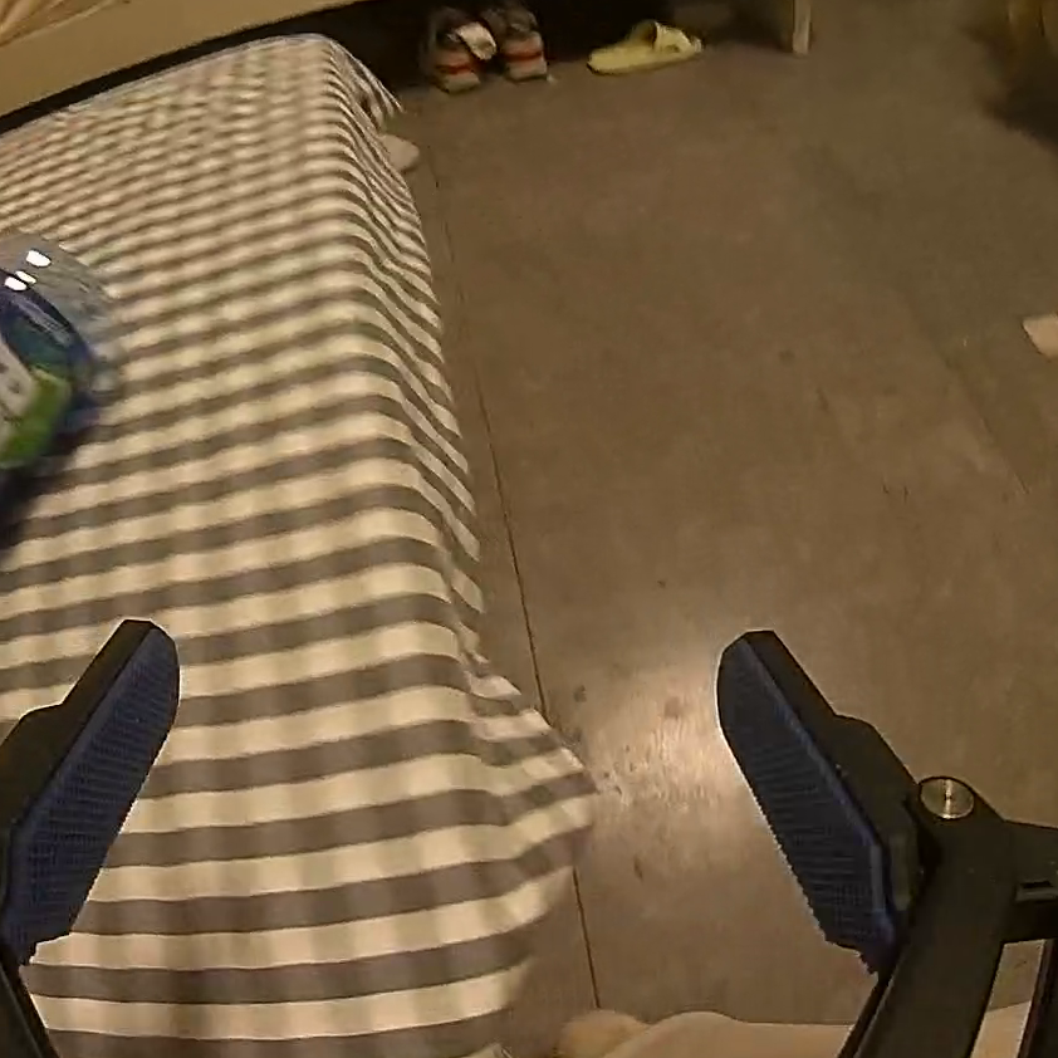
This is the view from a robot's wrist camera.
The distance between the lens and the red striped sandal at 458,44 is 1409 mm.
